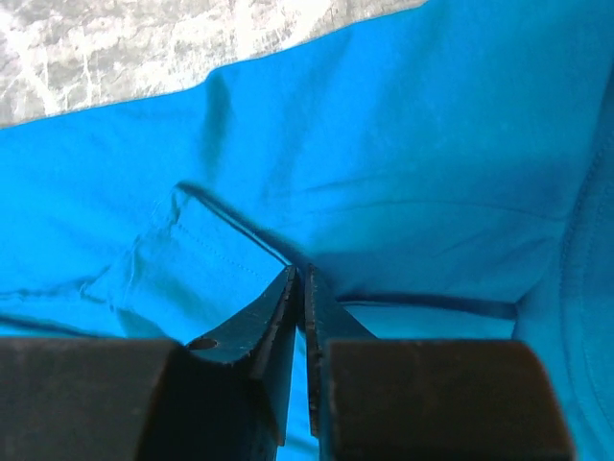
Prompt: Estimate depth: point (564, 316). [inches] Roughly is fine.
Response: Looks like 6in.

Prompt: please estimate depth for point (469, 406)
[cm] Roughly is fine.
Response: About 3cm.

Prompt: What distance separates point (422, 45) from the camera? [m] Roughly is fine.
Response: Somewhere near 0.13m.

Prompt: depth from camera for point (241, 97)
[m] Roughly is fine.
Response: I'd estimate 0.15m.

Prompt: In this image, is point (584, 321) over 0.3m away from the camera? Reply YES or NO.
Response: NO

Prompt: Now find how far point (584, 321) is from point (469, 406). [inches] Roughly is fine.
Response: ~6in

